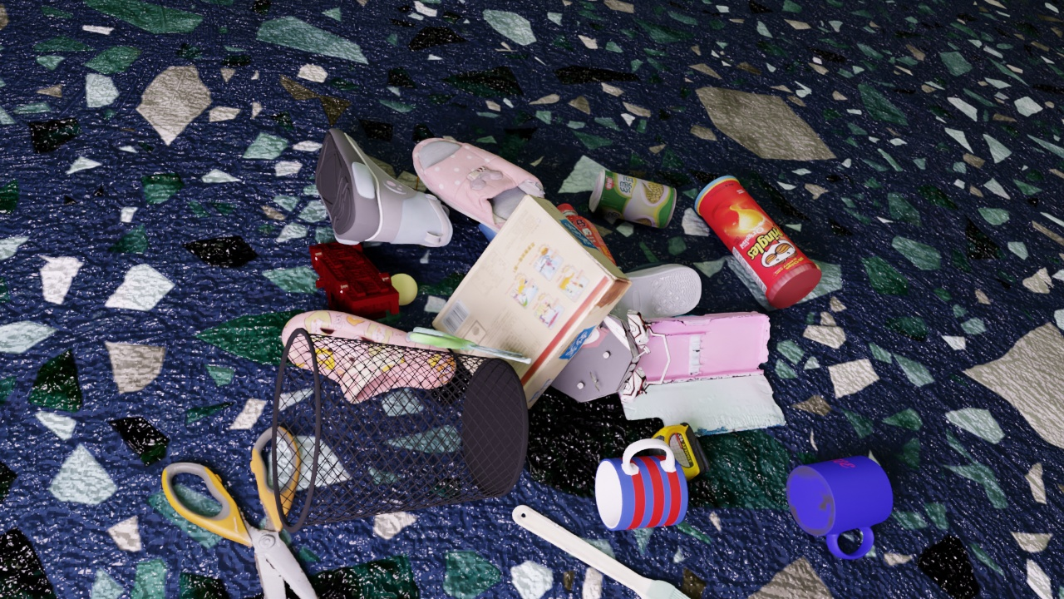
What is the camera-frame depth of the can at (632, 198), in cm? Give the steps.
Edges: (591, 192), (673, 214)
Actual span across the line of sight ≈ 13.1 cm
Span in the image = √((673 - 591)² + (214 - 192)²) = 85 px
Focal length ≈ 760 px
Depth = focal length × actual span / span in the image = 760 × 13.1 / 85 = 117.1 cm
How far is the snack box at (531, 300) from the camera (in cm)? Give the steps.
Edges: (548, 201), (440, 331)
Actual span across the line of sight ≈ 19.6 cm
Span in the image = √((548 - 440)² + (331 - 201)²) = 169 px
Depth = focal length × actual span / span in the image = 760 × 19.6 / 169 = 88.1 cm
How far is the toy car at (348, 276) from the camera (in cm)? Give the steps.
Edges: (317, 287), (394, 287)
Actual span across the line of sight ≈ 9.5 cm
Span in the image = 394 - 317 = 77 px
Depth = focal length × actual span / span in the image = 760 × 9.5 / 77 = 93.8 cm
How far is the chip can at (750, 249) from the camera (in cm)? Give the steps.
Edges: (704, 187), (805, 297)
Actual span across the line of sight ≈ 22.9 cm
Span in the image = √((805 - 704)² + (297 - 187)²) = 149 px
Depth = focal length × actual span / span in the image = 760 × 22.9 / 149 = 116.8 cm
